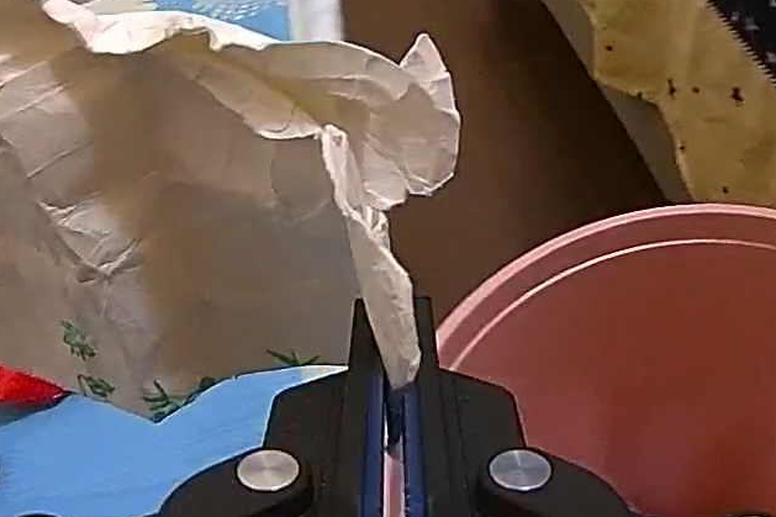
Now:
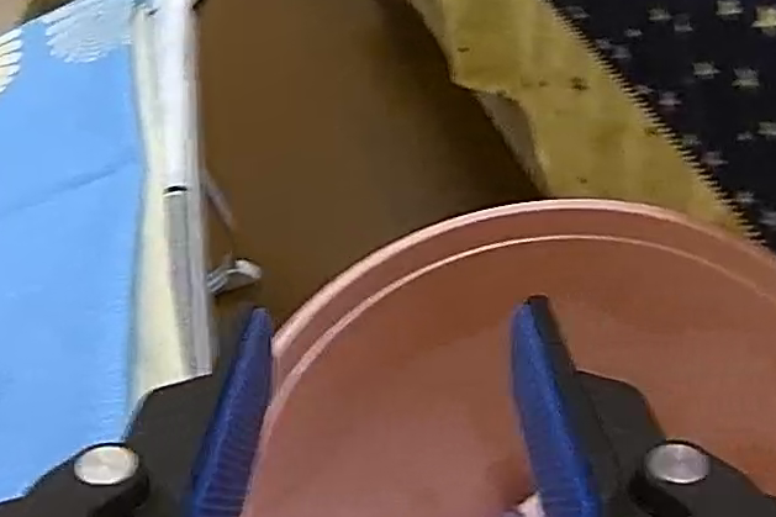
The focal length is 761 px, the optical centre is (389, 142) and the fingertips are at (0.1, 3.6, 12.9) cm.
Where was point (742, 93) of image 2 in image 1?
out of view
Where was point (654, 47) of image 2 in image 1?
out of view
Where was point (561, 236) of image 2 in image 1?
[724, 240]
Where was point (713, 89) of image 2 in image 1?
out of view
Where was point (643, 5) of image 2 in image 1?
out of view
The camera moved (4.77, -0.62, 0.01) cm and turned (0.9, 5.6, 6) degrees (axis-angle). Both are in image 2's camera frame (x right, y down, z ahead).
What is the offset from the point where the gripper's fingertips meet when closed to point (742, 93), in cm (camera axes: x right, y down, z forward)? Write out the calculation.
Same point in image 1: out of view, so can't triangulate
Depth by eye ≈ 26.0 cm
Right of the camera ≈ 13.1 cm
Down from the camera ≈ -1.8 cm
From the fingertips = (right, down, depth) − fingertips = (13.1, -1.8, 26.0) − (0.1, 3.6, 12.9) = (13.0, -5.4, 13.1) cm
Would closing now pinch that exact spot? no
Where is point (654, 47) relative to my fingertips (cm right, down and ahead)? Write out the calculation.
Same point in image 1: out of view, so can't triangulate
Depth by eye ≈ 31.9 cm
Right of the camera ≈ 11.7 cm
Down from the camera ≈ -4.2 cm
From the fingertips = (right, down, depth) − fingertips = (11.7, -4.2, 31.9) − (0.1, 3.6, 12.9) = (11.6, -7.8, 19.0) cm
Would closing now pinch that exact spot? no
